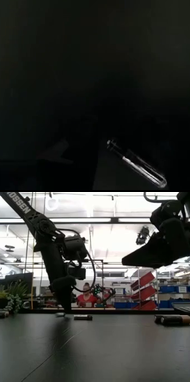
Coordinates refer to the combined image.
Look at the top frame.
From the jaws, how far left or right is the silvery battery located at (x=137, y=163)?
right: 0.010 meters

